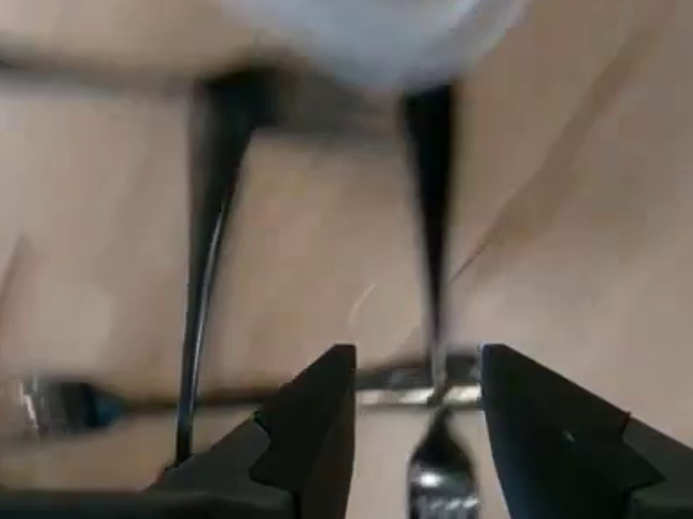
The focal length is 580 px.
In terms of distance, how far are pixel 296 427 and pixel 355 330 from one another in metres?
0.11

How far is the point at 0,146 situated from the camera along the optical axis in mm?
195

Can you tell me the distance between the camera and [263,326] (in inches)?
7.47

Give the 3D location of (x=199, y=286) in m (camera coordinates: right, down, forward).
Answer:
(-0.048, 0.009, 0.191)

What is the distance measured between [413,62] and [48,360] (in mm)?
167

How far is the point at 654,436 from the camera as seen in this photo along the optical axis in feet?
0.22

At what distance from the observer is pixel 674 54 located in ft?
0.47

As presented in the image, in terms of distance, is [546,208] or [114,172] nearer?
[546,208]

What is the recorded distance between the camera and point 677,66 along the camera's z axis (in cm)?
14.4

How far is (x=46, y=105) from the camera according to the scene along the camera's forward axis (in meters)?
0.19

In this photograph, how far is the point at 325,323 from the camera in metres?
0.18

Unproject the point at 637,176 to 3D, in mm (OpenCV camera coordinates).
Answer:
(79, -23, 153)

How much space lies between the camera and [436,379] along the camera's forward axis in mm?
181

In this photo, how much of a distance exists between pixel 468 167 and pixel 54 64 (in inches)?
5.23

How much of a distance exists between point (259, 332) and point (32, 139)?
3.86 inches

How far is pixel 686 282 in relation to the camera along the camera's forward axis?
6.16 inches

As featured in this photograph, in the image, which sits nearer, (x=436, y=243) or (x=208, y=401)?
(x=436, y=243)

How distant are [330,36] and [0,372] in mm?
175

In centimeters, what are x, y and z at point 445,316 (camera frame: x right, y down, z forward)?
(3.0, 1.7, 17.5)

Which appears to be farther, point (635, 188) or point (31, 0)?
point (31, 0)
